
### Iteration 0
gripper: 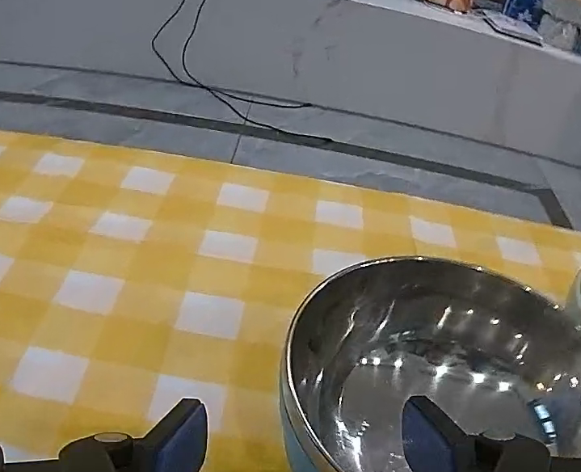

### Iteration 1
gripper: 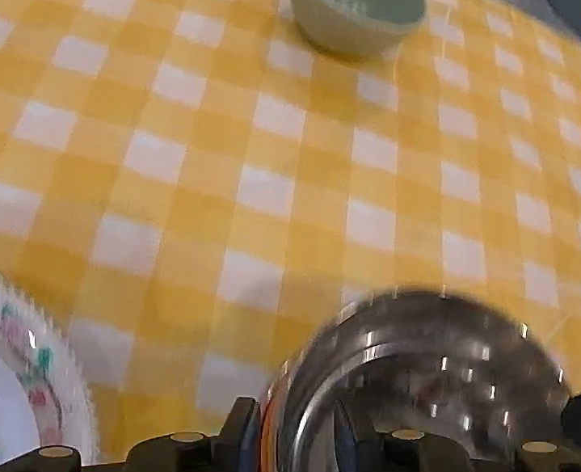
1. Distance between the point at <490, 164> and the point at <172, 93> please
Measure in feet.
I get 0.7 feet.
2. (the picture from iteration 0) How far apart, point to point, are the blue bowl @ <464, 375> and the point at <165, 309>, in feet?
Straight line: 0.5 feet.
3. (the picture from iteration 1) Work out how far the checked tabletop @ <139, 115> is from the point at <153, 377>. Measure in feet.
I get 0.5 feet.
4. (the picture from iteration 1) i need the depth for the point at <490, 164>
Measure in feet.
It's about 1.3 feet away.
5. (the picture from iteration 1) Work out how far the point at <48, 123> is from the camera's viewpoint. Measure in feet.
The camera is 0.9 feet from the point at <48, 123>.
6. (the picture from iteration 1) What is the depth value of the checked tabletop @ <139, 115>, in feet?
It's roughly 1.0 feet from the lens.
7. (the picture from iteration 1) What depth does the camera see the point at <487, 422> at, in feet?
About 0.6 feet from the camera.
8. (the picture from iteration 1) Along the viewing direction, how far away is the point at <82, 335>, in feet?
Around 0.8 feet.
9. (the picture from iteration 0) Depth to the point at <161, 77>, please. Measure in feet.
It's 4.9 feet away.
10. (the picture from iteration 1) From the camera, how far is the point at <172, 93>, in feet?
Around 1.1 feet.
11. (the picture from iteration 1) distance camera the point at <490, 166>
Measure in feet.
Roughly 1.3 feet.
